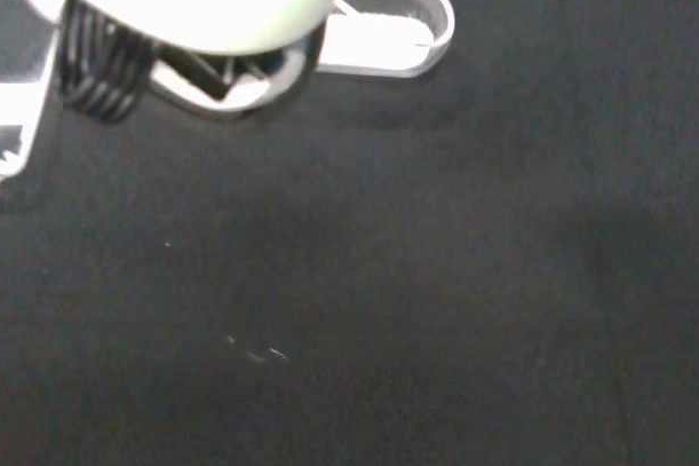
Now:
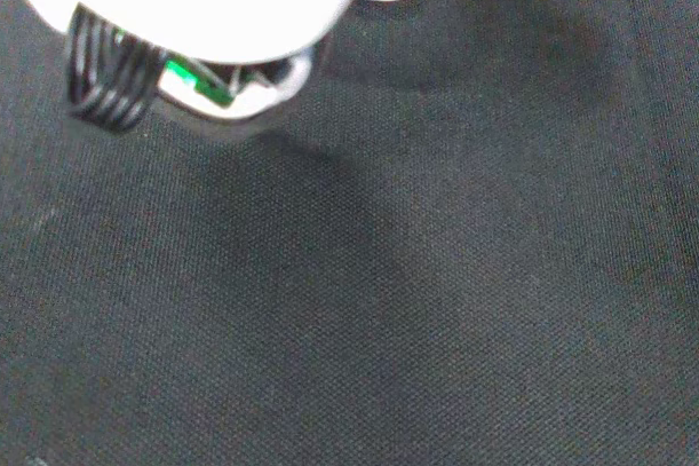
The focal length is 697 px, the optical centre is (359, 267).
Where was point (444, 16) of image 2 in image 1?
[440, 74]
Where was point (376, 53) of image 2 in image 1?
[396, 102]
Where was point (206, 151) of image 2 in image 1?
[294, 171]
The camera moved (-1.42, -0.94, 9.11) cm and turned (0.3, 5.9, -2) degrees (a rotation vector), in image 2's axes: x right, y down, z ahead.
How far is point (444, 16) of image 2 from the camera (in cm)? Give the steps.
Same point in image 1: (440, 74)
Lens distortion: small
Without the rotation = (440, 74) rotated by (-0.3, -5.9, 2) degrees = (374, 81)
Shift in x = 374 - 444 = -70 px
Pixels from centre = 374 - 359 = 15 px
Depth = (focal length * move right - pixels from centre * move ahead) / shift = (697 * (-1.42) - 15 * 9.11) / (-70) = (-989.74 - 136.65) / (-70) = -1126.39 / (-70) = 16.1 cm
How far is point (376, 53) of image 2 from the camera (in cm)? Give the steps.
Same point in image 1: (396, 102)
Lens distortion: small
Without the rotation = (396, 102) rotated by (-0.3, -5.9, 2) degrees = (330, 106)
Shift in y = 106 - 53 = 53 px
Pixels from centre = 106 - 267 = -161 px
Depth = (focal length * move down - pixels from centre * move ahead) / shift = (697 * (-0.94) - (-161) * 9.11) / 53 = (-655.18 - (-1466.71)) / 53 = 811.53 / 53 = 15.3 cm
